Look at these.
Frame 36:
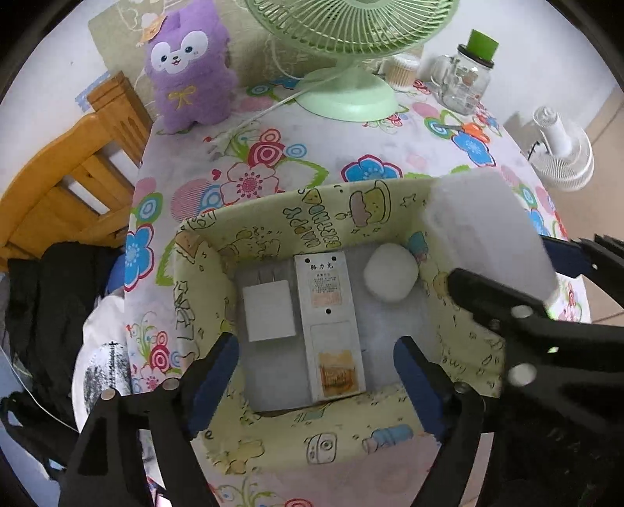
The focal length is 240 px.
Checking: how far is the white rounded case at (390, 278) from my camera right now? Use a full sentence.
From the viewpoint of this photo, the white rounded case at (390, 278) is 7.8 in away.
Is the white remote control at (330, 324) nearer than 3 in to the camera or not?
No
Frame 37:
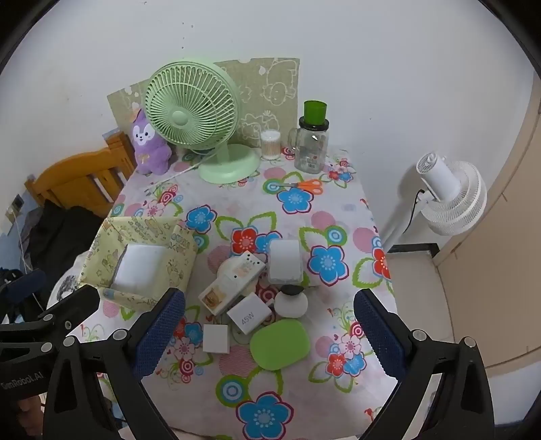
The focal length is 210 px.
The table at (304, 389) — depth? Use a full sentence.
From the lens, the table at (304, 389) is about 9.8 in away.
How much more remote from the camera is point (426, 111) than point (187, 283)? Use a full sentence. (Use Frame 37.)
The depth of point (426, 111) minus the depth of point (187, 283) comes out to 4.1 in.
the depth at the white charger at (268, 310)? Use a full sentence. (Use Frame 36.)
Relative to the camera, the white charger at (268, 310) sits at a depth of 7.3 in.
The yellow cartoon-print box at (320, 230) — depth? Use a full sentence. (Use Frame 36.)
The camera is separated from the yellow cartoon-print box at (320, 230) by 7.0 in.
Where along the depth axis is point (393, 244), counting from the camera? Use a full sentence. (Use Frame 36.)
Point (393, 244) appears at a camera distance of 8.2 in.
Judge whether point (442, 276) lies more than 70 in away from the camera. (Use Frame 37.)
No
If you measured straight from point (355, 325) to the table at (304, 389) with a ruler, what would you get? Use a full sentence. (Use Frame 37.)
Point (355, 325) and the table at (304, 389) are 5.4 in apart.
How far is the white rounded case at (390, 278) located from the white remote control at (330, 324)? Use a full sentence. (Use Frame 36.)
The white rounded case at (390, 278) and the white remote control at (330, 324) are 2.6 in apart.
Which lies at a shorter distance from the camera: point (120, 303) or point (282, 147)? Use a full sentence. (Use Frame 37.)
Between point (120, 303) and point (282, 147), the one closer to the camera is point (120, 303).
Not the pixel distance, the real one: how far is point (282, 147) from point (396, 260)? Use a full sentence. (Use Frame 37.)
The distance from point (282, 147) to point (396, 260) is 42.0 in.
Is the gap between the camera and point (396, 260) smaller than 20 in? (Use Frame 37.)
No
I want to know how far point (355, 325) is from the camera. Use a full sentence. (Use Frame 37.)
The depth of point (355, 325) is 12.0 in.
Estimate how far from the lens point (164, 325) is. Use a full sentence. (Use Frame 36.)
The z-distance from the camera to point (164, 325) is 8.3 in.
